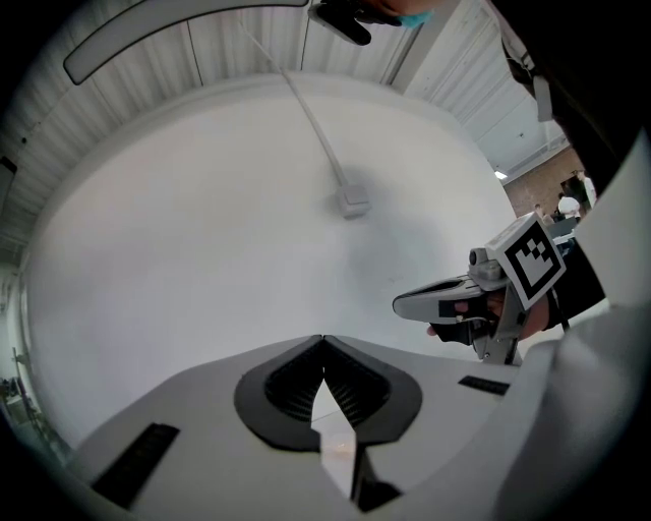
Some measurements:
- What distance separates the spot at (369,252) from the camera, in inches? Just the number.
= 17.3
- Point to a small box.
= (353,200)
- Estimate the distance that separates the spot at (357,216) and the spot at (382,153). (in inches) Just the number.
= 14.2
